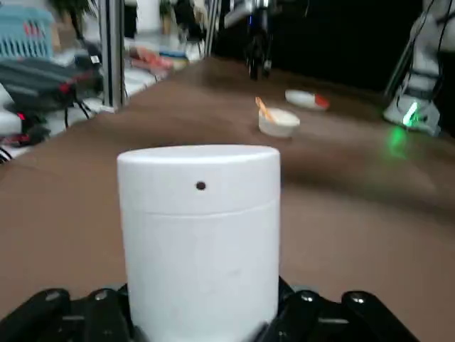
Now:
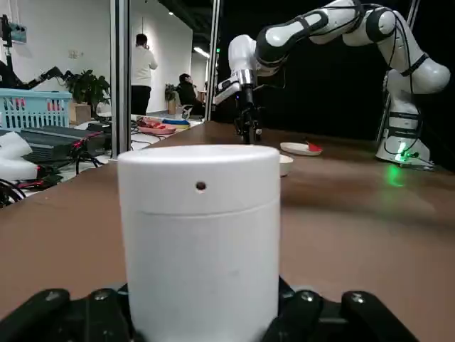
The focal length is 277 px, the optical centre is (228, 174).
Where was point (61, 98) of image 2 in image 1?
[40, 20]
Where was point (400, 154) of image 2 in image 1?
[409, 116]
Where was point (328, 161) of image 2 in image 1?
[333, 119]
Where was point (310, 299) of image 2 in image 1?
on the gripper
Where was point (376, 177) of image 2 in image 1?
[380, 144]
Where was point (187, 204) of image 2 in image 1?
moved
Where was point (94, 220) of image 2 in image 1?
[88, 192]
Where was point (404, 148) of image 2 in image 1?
[415, 110]
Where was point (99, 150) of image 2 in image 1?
[90, 92]
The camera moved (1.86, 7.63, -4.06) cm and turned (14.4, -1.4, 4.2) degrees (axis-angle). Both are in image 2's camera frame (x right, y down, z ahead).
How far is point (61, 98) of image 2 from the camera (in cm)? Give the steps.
In image 1: (40, 20)
Lens distortion: small
Without the rotation = (40, 20) rotated by (-14.4, 1.4, -4.2) degrees = (59, 115)
Parallax in y = 115 − 98 = 17 px
Pixels from centre = 115 − 174 = -59 px
Depth = (focal length × move down − pixels from centre × move ahead) / parallax = (277 × 7.63 − (-59) × (-4.06)) / 17 = (2113.51 − 239.54) / 17 = 1873.97 / 17 = 110.2 cm
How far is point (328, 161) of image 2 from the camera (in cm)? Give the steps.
In image 1: (333, 119)
Lens distortion: small
Without the rotation = (333, 119) rotated by (-14.4, 1.4, -4.2) degrees = (337, 181)
Parallax in y = 181 − 161 = 20 px
Pixels from centre = 181 − 174 = 7 px
Depth = (focal length × move down − pixels from centre × move ahead) / parallax = (277 × 7.63 − 7 × (-4.06)) / 20 = (2113.51 − (-28.42)) / 20 = 2141.93 / 20 = 107.1 cm
